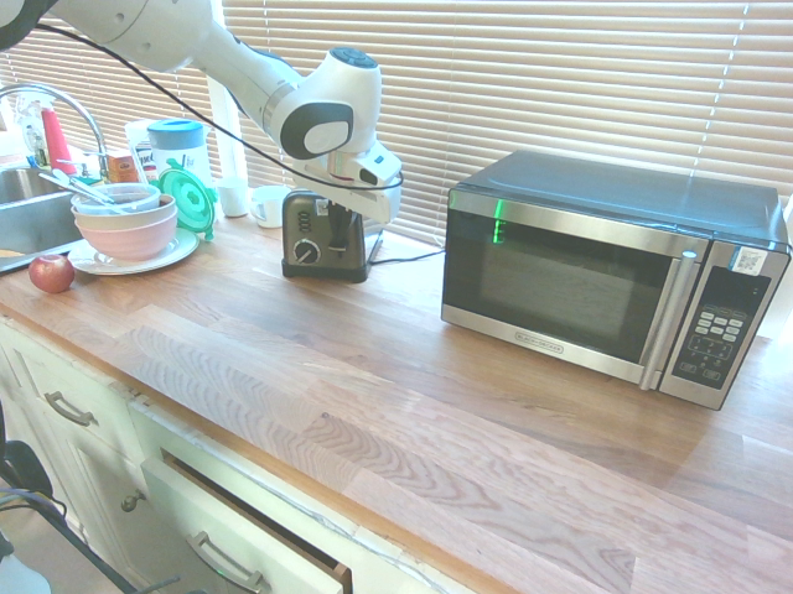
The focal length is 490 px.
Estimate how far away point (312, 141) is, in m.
0.650
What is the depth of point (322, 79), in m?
0.639
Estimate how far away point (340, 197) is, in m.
0.829
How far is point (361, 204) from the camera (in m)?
0.816
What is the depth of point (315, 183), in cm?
83.7
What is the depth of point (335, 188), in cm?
82.2
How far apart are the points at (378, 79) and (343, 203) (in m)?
0.224
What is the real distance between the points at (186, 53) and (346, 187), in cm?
35.3
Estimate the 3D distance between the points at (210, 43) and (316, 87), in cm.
13.5
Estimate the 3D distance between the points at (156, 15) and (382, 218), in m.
0.437
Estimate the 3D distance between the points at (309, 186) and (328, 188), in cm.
4.3
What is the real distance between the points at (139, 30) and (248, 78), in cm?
23.7
